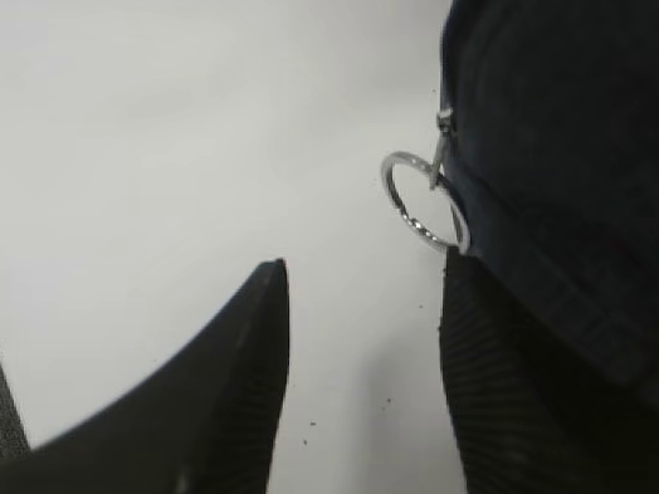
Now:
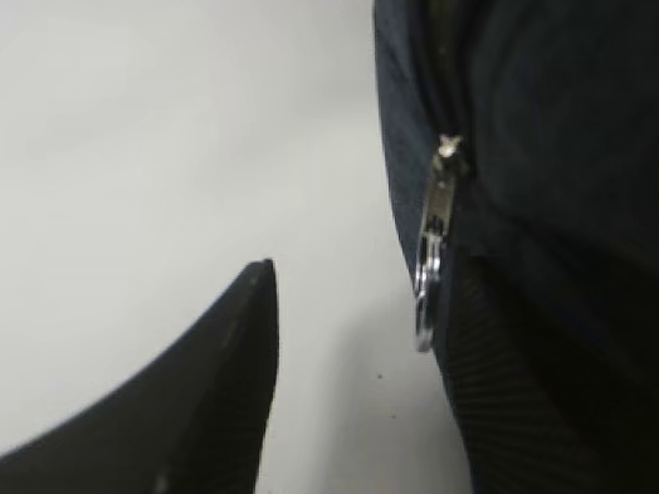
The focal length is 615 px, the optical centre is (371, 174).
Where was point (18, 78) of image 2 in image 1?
[118, 61]
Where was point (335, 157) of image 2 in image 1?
[388, 137]
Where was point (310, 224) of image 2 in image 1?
[366, 189]
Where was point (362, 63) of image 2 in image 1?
[413, 60]
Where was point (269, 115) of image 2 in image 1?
[332, 100]
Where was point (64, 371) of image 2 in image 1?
[165, 293]
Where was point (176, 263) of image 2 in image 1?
[255, 215]
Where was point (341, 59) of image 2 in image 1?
[395, 57]
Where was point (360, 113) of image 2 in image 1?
[410, 102]
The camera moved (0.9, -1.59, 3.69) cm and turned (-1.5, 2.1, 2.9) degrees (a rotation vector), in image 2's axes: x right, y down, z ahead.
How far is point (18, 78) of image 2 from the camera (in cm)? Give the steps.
In image 1: (118, 61)
Lens distortion: small
With the camera's turn undone = (118, 61) rotated by (1.5, -2.1, -2.9) degrees = (84, 56)
Disparity in x = 84 - 18 = 66 px
Pixels from centre = 84 - 371 = -287 px
Depth = (focal length * move right - pixels from centre * move ahead) / disparity = (615 * 0.9 - (-287) * 3.69) / 66 = (553.5 - (-1059.03)) / 66 = 1612.53 / 66 = 24.4 cm
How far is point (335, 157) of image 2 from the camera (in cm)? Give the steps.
In image 1: (388, 137)
Lens distortion: small
With the camera's turn undone = (388, 137) rotated by (1.5, -2.1, -2.9) degrees = (363, 121)
Disparity in y = 121 - 157 = -36 px
Pixels from centre = 121 - 174 = -53 px
Depth = (focal length * move down - pixels from centre * move ahead) / disparity = (615 * (-1.59) - (-53) * 3.69) / (-36) = (-977.85 - (-195.57)) / (-36) = -782.28 / (-36) = 21.7 cm
